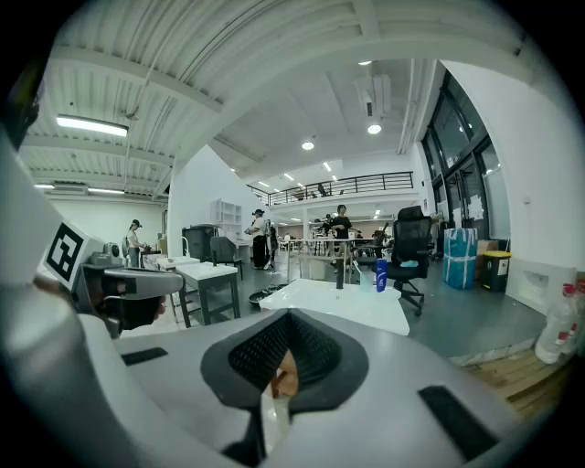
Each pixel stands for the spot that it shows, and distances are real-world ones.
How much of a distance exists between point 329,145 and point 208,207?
5929mm

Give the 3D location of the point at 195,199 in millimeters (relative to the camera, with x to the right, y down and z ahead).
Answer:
(-2282, -890, 2776)

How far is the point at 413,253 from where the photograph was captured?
128.1 cm

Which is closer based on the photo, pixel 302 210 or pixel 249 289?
pixel 249 289

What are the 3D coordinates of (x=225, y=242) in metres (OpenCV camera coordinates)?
(-0.990, 0.072, 1.906)

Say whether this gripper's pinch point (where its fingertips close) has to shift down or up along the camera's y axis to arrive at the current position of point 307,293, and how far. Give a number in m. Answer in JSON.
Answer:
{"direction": "down", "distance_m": 0.246}

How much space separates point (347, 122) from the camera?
437.0cm

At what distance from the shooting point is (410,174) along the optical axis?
4550 millimetres

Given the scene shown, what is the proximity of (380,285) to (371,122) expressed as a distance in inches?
253.31

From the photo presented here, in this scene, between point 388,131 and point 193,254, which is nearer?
point 193,254

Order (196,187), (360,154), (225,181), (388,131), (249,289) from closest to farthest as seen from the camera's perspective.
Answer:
(249,289) → (196,187) → (225,181) → (388,131) → (360,154)

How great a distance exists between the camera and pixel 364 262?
1733 millimetres

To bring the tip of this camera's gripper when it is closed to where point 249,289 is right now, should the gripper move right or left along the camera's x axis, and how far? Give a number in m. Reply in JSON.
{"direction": "left", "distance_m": 0.638}

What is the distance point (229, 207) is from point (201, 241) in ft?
6.272

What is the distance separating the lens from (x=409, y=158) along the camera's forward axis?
14.799ft

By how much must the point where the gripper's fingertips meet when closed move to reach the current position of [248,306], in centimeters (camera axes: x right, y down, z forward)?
(-48.7, 71.0, 129.1)

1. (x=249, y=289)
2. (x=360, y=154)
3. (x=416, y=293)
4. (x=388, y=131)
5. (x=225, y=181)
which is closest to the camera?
(x=416, y=293)

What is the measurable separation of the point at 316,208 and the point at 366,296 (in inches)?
242.32

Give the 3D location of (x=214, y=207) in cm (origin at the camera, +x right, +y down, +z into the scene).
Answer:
(-201.8, -76.8, 323.3)

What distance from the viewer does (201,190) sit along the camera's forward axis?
2.935m

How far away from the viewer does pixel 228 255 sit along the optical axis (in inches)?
76.03

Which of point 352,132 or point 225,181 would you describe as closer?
point 225,181

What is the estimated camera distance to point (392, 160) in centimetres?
497.6

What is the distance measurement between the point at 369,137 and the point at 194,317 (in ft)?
25.516

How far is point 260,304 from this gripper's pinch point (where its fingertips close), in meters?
0.579

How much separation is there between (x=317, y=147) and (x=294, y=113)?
2.124m

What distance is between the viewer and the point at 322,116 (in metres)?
4.279
